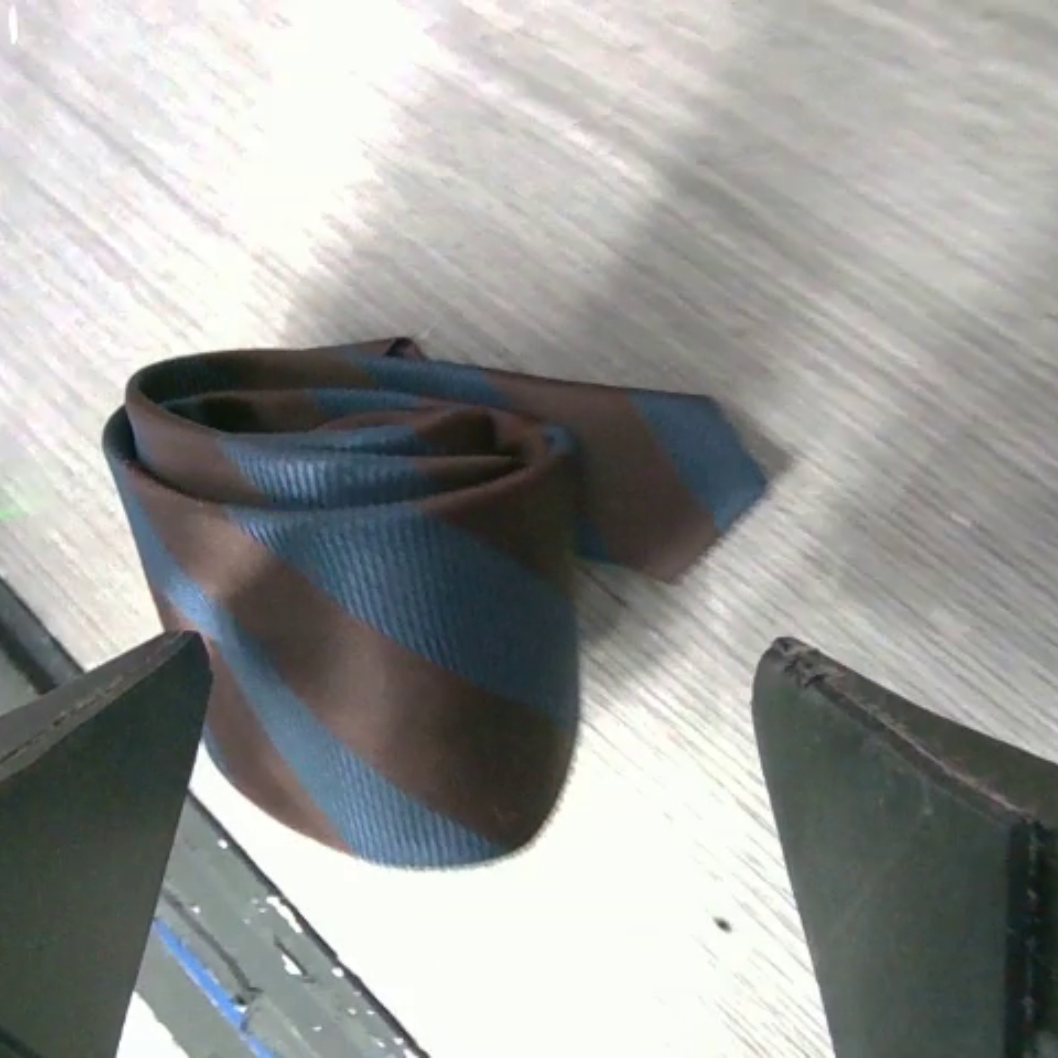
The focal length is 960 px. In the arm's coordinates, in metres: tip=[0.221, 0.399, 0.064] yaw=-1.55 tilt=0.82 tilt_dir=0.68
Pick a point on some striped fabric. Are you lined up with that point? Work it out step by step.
Striped fabric: pixel (369, 490)
Spot straight below the gripper: (471, 656)
Gap right in the picture: about -0.009 m
Gap up in the picture: about 0.027 m
Picture right, in the arm's axes = (cos(yaw), sin(yaw)) = (cos(-1.55), sin(-1.55)) = (0.021, -1.000)
Picture up, in the arm's axes = (-sin(yaw), cos(yaw)) = (1.000, 0.021)
Move = gap right * picture right + gap up * picture up = -0.009 * (0.021, -1.000) + 0.027 * (1.000, 0.021) = (0.027, 0.010) m
Goal = tip + move = (0.221, 0.399) + (0.027, 0.010) = (0.248, 0.409) m
Distance to move = sqrt(0.027^2 + 0.010^2) = 0.029 m
Lined up (within 0.02 m)? 0.029 >= 0.02, so no
